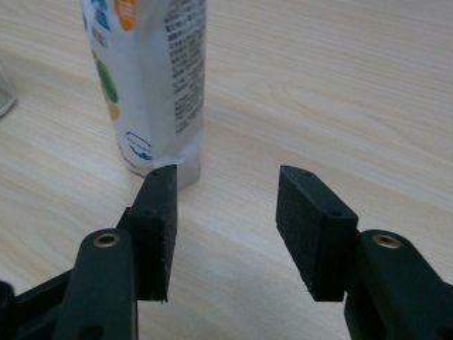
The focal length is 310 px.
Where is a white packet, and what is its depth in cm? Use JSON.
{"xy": [145, 33], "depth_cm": 10.2}
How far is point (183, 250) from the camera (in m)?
0.162
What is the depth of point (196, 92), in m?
0.141
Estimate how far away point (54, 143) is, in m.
0.206
